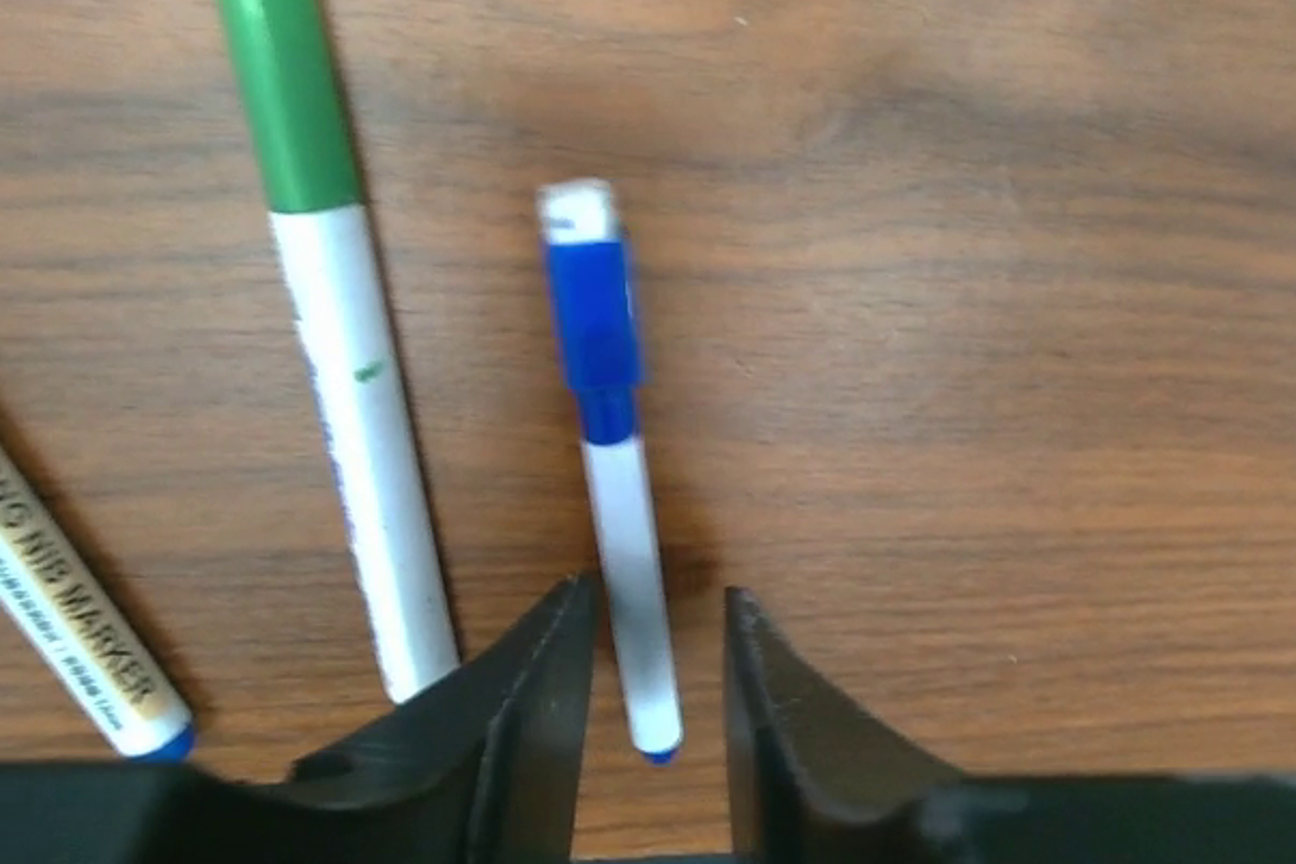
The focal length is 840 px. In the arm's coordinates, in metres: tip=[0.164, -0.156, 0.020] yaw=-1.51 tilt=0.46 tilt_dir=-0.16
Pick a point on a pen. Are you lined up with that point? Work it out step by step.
Pen: at (269, 5)
Spot straight below the gripper: (654, 597)
Error right in the image ≈ -0.049 m
Error up in the image ≈ 0.092 m
Image right, in the arm's axes = (cos(yaw), sin(yaw)) = (cos(-1.51), sin(-1.51)) = (0.061, -0.998)
Image up, in the arm's axes = (-sin(yaw), cos(yaw)) = (0.998, 0.061)
Move = error right * image right + error up * image up = -0.049 * (0.061, -0.998) + 0.092 * (0.998, 0.061) = (0.089, 0.055) m
Goal = tip + move = (0.164, -0.156) + (0.089, 0.055) = (0.253, -0.101) m
Length of the move = sqrt(0.089^2 + 0.055^2) = 0.105 m
Lined up (within 0.02 m)? 0.105 >= 0.02, so no
